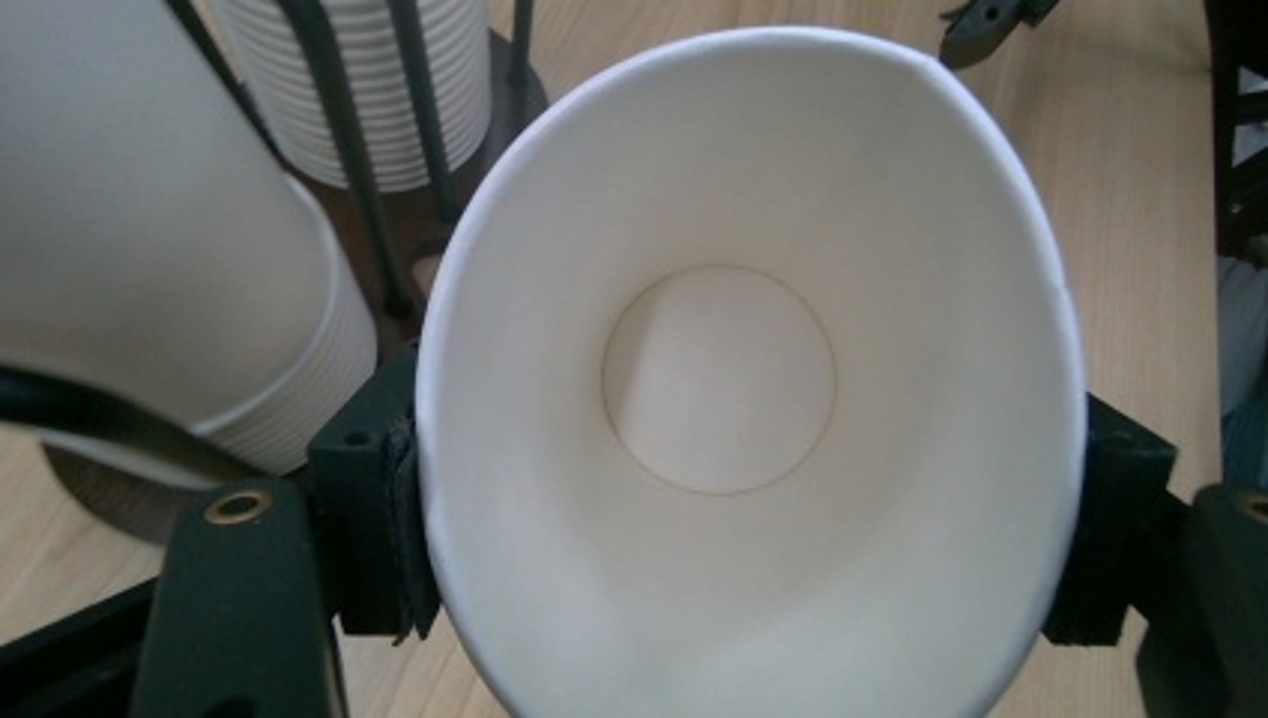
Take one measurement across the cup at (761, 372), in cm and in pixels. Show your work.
Actual size ~ 7.0 cm
Endpoints: (420, 372), (1081, 372)
Size in the image = 1081 - 420 = 661 px
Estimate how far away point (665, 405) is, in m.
0.130
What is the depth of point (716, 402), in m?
0.128
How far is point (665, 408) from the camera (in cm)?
13.0
